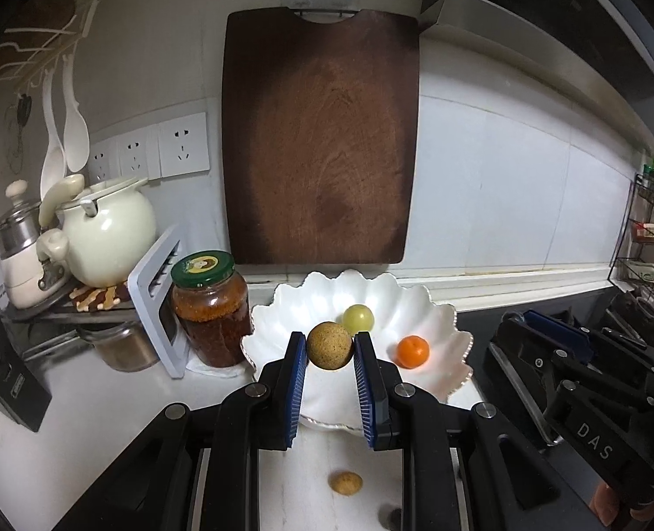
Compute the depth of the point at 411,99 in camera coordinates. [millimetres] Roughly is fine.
304
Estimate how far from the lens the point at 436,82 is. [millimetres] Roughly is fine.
314
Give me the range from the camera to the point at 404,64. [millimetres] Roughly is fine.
280
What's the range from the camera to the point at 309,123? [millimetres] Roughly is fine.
316
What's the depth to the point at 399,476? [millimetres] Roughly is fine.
207
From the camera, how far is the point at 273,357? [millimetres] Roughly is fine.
329
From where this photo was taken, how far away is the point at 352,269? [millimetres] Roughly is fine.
444
